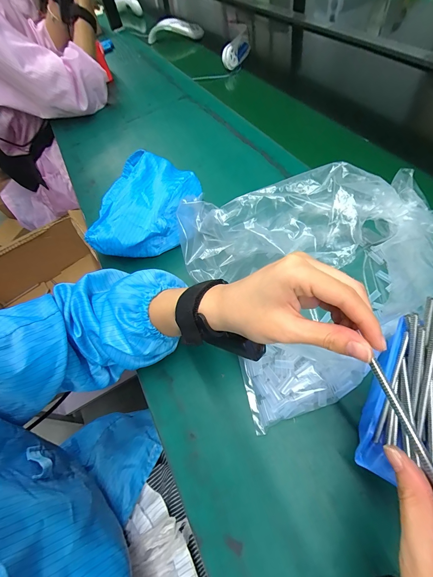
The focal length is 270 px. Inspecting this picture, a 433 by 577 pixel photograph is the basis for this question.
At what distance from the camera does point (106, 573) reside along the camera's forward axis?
0.207m

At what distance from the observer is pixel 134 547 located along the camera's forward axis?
306mm

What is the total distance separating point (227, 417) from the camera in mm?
290

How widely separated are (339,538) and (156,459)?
0.859ft

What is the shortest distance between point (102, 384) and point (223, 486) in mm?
170

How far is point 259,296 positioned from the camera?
196 millimetres

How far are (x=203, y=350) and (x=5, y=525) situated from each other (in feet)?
0.689

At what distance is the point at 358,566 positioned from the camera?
0.717 ft

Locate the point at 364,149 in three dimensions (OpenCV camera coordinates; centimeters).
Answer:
(48.8, -45.9, 88.8)

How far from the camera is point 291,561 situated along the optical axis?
0.745 ft

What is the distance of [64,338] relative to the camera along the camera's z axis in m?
0.263

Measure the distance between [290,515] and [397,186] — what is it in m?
0.355

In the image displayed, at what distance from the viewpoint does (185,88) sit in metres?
0.687

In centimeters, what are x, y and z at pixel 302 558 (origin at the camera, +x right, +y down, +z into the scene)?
(7.2, 22.8, 22.7)

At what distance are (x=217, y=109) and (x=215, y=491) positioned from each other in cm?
69.9

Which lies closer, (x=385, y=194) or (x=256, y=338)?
(x=256, y=338)

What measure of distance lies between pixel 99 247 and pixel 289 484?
37.8 cm

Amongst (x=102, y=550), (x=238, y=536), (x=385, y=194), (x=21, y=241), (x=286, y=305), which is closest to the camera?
(x=286, y=305)

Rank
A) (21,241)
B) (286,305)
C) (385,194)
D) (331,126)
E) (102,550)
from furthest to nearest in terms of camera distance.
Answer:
(331,126) > (21,241) > (385,194) > (102,550) > (286,305)

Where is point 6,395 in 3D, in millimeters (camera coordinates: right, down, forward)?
(-178, 91, 228)

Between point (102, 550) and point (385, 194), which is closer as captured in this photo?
point (102, 550)

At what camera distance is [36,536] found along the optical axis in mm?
186

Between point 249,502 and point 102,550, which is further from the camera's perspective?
point 249,502
